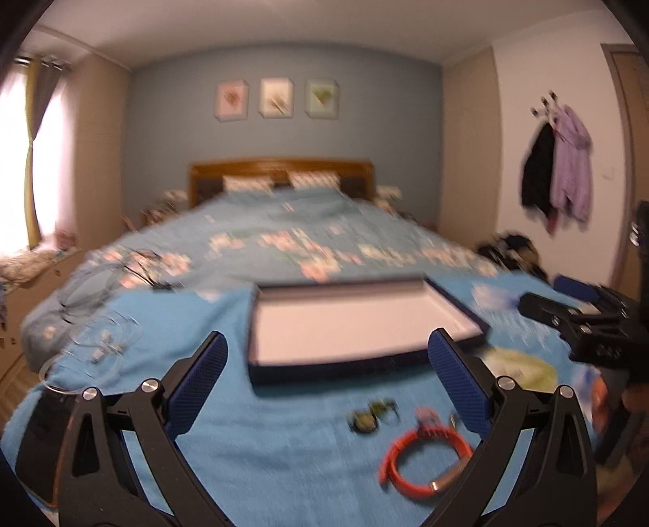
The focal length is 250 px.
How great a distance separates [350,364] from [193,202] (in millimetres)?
2407

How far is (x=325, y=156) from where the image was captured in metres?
2.281

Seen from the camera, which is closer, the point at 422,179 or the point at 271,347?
the point at 271,347

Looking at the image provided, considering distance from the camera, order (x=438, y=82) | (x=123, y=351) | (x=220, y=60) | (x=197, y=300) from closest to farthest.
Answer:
(x=123, y=351)
(x=197, y=300)
(x=220, y=60)
(x=438, y=82)

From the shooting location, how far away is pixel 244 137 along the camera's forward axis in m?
2.103

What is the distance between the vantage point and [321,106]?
2107 millimetres

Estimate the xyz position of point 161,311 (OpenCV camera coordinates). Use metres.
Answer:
(-0.260, 0.078, 0.324)

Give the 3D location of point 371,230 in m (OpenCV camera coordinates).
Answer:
(0.232, -0.165, 1.304)

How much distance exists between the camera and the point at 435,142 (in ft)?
7.764

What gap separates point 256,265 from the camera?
0.643 metres

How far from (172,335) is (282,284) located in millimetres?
185

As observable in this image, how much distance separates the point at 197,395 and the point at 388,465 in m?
0.150

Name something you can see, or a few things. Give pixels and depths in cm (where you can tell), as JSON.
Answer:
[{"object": "open tray", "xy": [357, 324], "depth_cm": 33.3}, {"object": "orange bracelet", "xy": [422, 462]}]

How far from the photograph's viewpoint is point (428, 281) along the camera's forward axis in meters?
0.422

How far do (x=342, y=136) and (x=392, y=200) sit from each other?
0.844 m

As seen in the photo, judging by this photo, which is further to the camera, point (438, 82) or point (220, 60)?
point (438, 82)

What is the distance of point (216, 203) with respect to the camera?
5.950 feet

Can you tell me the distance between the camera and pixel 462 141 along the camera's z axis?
2.048m
